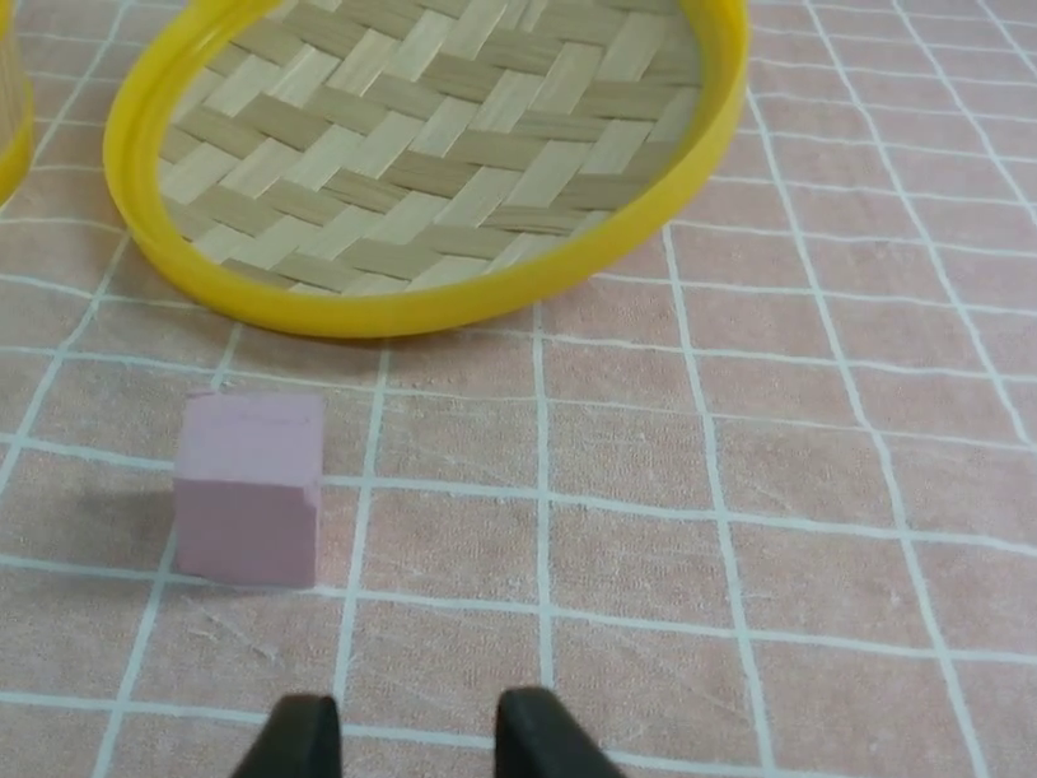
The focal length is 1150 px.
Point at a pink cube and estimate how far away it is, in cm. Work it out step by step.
Pixel: (250, 437)
Endpoints: (243, 584), (251, 393)
Span in the image = sqrt((251 - 243)^2 + (584 - 393)^2) = 191 px
Actual span ≈ 4.7 cm
Distance = focal length * actual span / span in the image = 1150 * 4.7 / 191 = 28.3 cm
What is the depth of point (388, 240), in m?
0.38
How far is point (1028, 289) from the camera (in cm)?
40.4
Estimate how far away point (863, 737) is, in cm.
26.0
